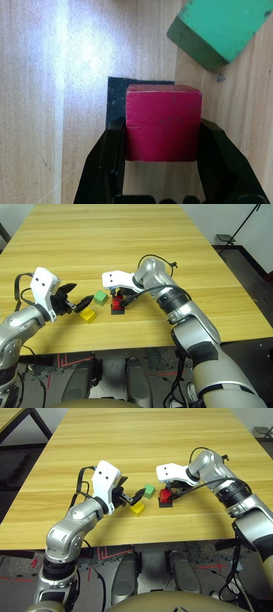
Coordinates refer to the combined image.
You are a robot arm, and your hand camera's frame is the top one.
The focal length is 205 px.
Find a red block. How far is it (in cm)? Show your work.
Location: (163, 122)
Endpoints: (125, 123), (200, 123)
Apparent span = 200 - 125 = 75 px
Actual span ~ 4.0 cm
Depth = focal length * actual span / apparent span = 205 * 4.0 / 75 = 10.9 cm
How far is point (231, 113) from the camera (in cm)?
15.8
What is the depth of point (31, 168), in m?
0.156
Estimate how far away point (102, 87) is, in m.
0.152
